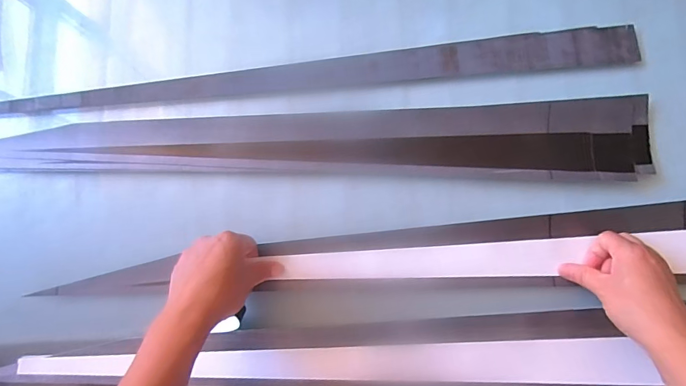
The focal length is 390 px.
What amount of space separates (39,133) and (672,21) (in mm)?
802

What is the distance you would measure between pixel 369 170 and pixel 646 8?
402 mm

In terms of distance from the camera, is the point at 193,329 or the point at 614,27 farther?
the point at 614,27

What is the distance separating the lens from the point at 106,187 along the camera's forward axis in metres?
0.495

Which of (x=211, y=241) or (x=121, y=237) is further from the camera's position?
(x=121, y=237)

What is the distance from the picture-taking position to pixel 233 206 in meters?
0.478

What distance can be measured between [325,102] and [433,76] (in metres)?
0.137

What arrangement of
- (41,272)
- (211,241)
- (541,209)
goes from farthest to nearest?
(41,272)
(541,209)
(211,241)

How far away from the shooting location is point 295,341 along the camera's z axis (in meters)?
0.465

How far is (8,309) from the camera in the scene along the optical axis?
0.484 meters

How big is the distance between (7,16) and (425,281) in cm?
70.3

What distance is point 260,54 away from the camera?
50.6 cm

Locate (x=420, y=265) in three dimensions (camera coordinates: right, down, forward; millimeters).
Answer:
(97, 90, 480)

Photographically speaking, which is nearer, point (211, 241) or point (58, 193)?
point (211, 241)

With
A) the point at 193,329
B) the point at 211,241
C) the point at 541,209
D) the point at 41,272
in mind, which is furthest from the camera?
the point at 41,272

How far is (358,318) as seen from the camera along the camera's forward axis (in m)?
0.491

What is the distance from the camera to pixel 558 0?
19.21 inches

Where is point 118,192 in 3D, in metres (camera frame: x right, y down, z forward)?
(-0.281, -0.001, 0.493)

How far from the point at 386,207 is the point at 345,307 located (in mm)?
139

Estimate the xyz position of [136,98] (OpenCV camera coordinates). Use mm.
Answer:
(-263, -121, 498)

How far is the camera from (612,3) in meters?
0.476

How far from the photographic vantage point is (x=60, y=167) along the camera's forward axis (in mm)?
495

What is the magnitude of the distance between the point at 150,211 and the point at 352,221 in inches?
9.96
